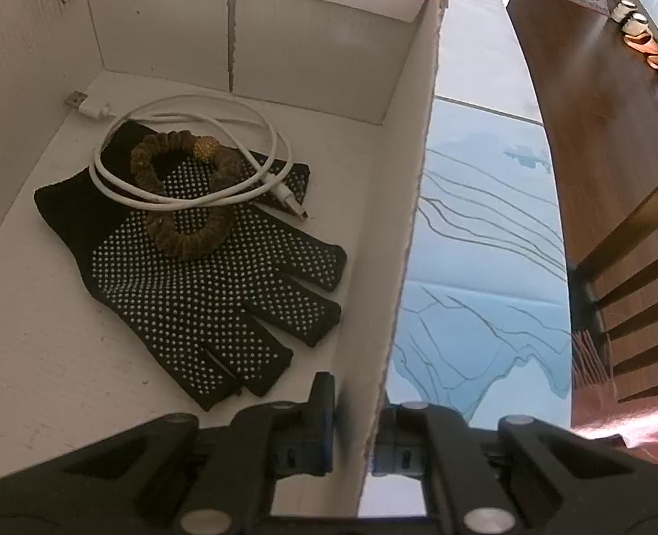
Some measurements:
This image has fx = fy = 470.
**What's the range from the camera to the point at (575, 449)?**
It's roughly 7 centimeters from the lens.

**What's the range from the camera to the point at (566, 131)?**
It's roughly 145 centimeters from the lens.

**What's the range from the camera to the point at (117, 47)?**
It's roughly 27 centimeters from the lens.

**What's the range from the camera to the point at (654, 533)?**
It's roughly 4 centimeters from the lens.

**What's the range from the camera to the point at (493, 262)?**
It's roughly 26 centimeters from the lens.

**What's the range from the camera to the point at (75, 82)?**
It's roughly 26 centimeters from the lens.

